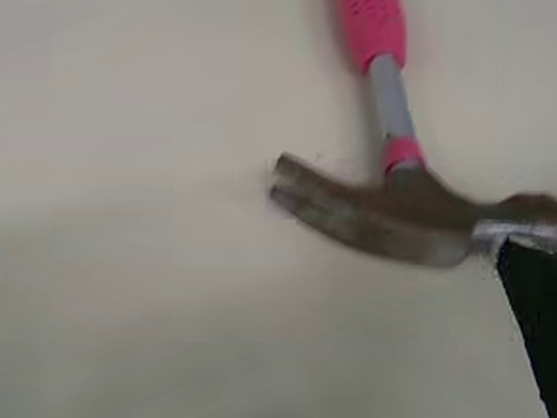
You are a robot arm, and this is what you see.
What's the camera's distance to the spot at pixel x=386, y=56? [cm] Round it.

24cm

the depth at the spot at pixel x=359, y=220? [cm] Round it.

19cm

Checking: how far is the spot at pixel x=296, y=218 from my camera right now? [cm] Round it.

19cm

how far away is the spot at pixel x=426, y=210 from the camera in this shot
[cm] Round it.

19cm

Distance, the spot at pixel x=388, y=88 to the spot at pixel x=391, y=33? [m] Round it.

0.03m

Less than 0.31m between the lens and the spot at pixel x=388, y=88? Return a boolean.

true

